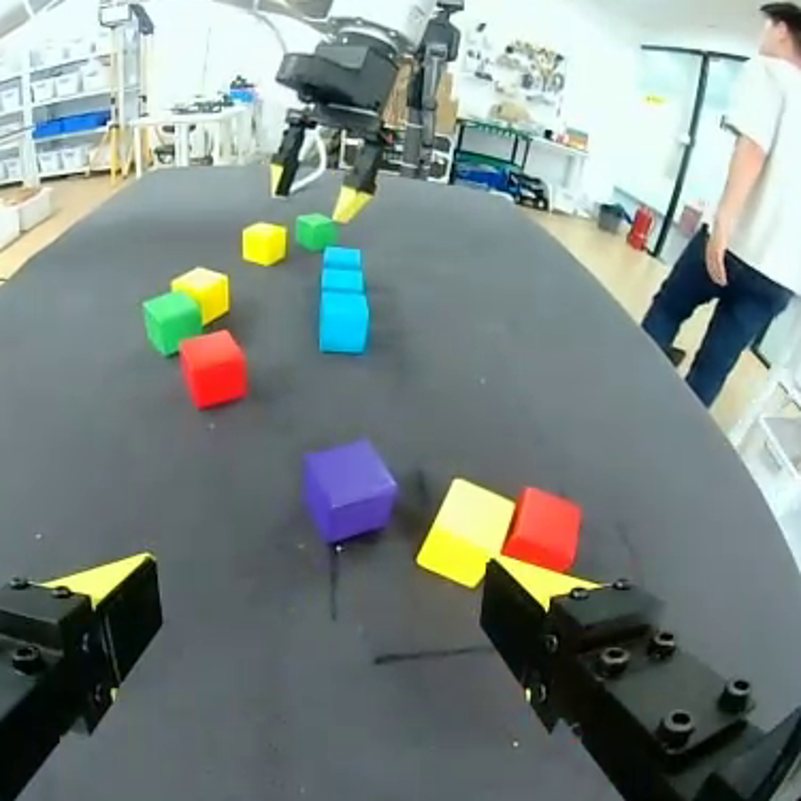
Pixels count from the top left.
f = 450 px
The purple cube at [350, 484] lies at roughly 18.0 cm from the camera.
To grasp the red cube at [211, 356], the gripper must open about 3.4 cm.
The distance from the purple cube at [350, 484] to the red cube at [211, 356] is 10.9 cm.
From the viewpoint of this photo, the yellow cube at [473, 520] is 17.1 cm away.
